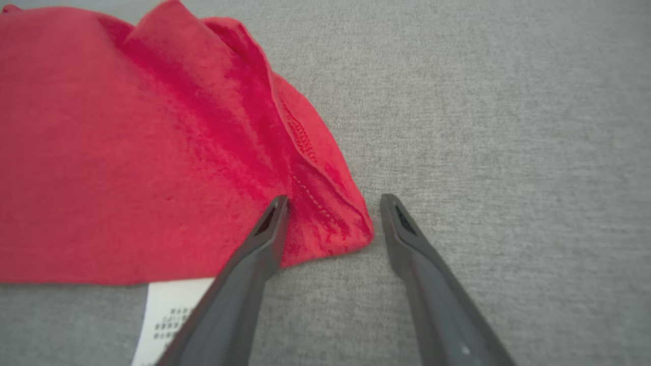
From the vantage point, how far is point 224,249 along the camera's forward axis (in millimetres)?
92

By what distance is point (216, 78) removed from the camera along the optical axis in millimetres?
107

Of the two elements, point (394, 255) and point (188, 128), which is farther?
point (188, 128)

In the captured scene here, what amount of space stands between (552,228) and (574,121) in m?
0.056

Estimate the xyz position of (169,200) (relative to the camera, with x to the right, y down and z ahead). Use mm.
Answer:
(-61, 8, 97)

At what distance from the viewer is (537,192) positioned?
0.090 meters

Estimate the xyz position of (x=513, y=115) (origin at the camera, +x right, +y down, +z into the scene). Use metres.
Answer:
(0.084, -0.029, 0.109)

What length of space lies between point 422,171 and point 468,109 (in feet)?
0.137

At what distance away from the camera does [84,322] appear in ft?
0.301

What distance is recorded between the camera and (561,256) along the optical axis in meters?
0.079

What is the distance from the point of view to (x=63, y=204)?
0.302ft

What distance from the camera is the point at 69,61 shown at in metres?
0.099

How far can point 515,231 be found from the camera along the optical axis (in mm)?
85

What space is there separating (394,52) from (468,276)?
0.406ft

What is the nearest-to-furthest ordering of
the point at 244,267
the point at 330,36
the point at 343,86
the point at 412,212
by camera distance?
the point at 244,267 < the point at 412,212 < the point at 343,86 < the point at 330,36

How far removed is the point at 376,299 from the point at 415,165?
5.4cm

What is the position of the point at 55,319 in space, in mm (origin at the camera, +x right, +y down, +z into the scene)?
(-109, 56, 94)

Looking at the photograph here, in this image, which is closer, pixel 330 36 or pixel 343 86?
pixel 343 86

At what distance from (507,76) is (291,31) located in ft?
0.447

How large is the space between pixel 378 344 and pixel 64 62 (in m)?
0.161

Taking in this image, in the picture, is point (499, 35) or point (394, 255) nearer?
point (394, 255)

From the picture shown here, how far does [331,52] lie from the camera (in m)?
0.153

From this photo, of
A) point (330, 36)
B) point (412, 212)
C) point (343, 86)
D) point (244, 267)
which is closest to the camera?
point (244, 267)
